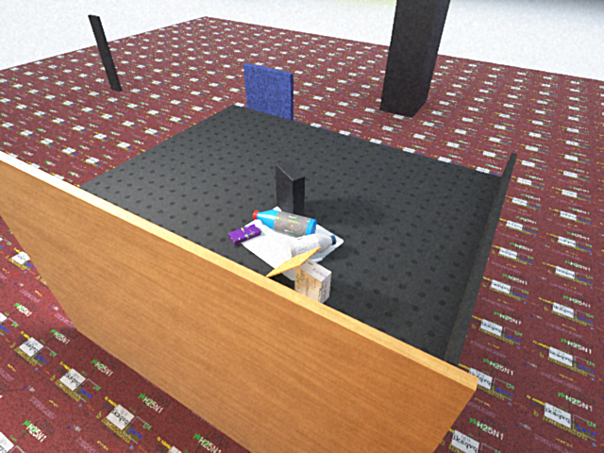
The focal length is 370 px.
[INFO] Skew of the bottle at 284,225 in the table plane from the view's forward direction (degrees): 70°
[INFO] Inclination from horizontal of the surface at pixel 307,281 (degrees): 90°
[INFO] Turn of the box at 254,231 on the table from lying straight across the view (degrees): 33°
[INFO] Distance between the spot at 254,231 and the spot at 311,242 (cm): 20.2cm
